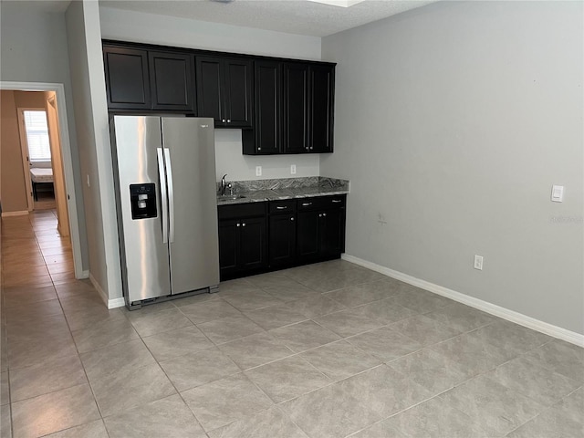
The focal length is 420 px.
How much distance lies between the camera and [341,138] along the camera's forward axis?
5.31m

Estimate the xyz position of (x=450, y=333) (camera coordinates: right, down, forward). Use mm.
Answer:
(1276, 923, 3420)

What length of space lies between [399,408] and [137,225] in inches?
103

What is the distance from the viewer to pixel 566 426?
233 centimetres

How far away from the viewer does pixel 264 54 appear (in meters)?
5.04

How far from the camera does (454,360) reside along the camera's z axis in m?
3.01

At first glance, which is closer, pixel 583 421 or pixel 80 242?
pixel 583 421

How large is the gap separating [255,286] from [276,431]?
2288 mm

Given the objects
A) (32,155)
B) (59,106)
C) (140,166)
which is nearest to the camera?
(140,166)

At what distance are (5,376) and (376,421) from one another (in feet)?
8.00

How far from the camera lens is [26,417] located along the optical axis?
242 centimetres

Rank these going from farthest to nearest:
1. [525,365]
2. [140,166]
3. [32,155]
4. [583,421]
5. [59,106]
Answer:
[32,155]
[59,106]
[140,166]
[525,365]
[583,421]

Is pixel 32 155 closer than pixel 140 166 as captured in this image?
No

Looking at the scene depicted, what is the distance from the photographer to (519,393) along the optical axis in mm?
2625

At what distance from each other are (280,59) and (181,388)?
3.66 meters

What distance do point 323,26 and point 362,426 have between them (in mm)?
4141

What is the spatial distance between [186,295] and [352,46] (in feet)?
11.1

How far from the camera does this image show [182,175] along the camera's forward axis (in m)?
3.91

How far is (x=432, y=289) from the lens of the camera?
433 centimetres

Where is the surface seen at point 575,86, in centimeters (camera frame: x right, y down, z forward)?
(203, -95, 304)

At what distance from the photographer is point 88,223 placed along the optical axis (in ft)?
15.0

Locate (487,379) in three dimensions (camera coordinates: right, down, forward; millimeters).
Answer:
(1282, 1049, 2779)

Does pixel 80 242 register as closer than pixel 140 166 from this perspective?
No
